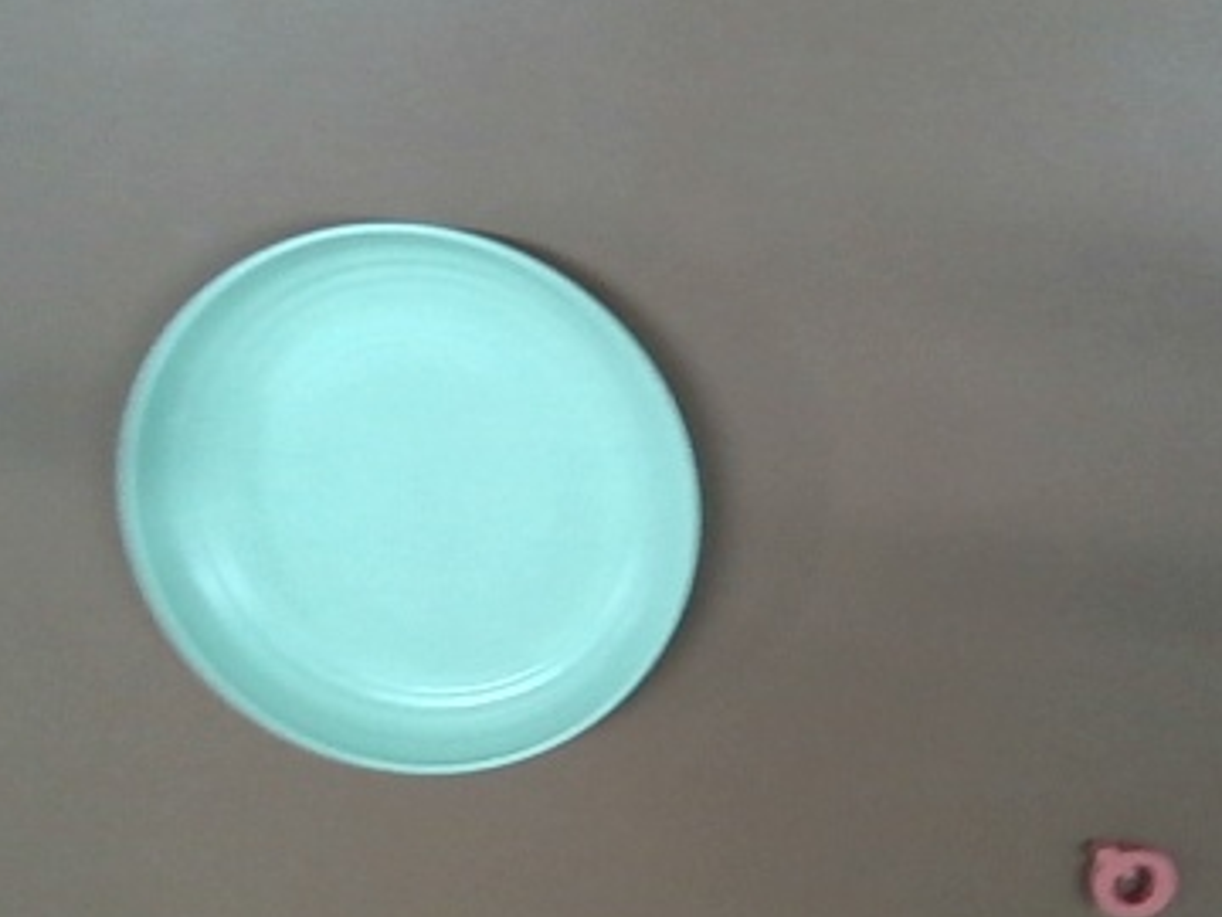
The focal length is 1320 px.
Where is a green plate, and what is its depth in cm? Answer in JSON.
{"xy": [409, 497], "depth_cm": 47.5}
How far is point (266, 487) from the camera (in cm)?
47.5
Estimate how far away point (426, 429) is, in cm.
46.7
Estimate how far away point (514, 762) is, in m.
0.49
